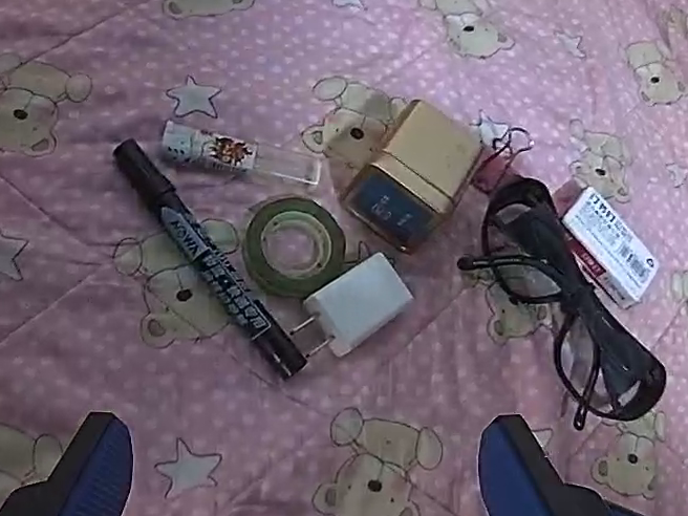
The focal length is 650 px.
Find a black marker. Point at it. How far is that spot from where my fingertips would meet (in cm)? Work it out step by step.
Where the fingertips would meet: pixel (303, 423), depth ≈ 13.1 cm
Black marker: pixel (137, 167), depth ≈ 29.5 cm
Forward = object depth − fingertip depth = 29.5 − 13.1 = 16.4 cm
Right of the fingertips ≈ -7.8 cm
Down from the fingertips ≈ -7.6 cm
Distance = √(forward² + right² + down²) = √(16.4² + (-7.8)² + (-7.6)²) = 19.7 cm
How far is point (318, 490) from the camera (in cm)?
27.6
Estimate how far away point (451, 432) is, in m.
0.305
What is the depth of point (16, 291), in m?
0.268
